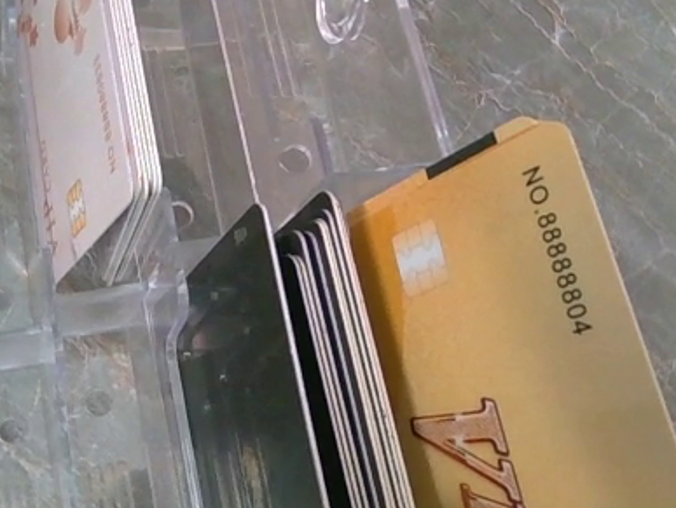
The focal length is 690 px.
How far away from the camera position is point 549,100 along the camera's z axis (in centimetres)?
26.4

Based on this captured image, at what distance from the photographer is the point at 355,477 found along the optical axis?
96 mm

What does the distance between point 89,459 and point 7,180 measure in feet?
0.283

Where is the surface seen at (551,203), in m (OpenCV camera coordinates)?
(0.030, -0.007, 0.101)

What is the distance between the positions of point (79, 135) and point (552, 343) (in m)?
0.109

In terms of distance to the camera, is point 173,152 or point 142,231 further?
point 173,152

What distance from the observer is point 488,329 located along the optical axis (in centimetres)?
10.4

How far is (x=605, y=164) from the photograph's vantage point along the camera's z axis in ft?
0.851

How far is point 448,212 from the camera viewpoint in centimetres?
11.1

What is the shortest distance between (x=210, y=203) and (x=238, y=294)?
0.103 meters

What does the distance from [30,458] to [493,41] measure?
0.214 m

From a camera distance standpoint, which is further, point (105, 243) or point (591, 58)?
point (591, 58)

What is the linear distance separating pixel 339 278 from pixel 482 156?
0.028 meters

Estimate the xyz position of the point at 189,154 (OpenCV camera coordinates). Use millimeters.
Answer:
(-47, -31, 216)

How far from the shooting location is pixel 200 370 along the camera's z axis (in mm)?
126

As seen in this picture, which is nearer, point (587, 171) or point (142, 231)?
point (142, 231)

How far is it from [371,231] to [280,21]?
0.487 feet

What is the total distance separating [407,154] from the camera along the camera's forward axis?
0.782 feet

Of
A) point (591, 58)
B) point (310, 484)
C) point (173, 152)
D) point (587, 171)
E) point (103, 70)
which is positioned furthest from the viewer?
point (591, 58)

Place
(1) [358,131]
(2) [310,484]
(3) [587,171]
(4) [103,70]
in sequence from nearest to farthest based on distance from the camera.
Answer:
(2) [310,484]
(4) [103,70]
(1) [358,131]
(3) [587,171]

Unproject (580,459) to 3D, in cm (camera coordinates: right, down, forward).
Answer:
(3.3, 2.8, 9.4)

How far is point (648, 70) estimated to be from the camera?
28.2 centimetres

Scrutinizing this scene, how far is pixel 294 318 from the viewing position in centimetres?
10.7
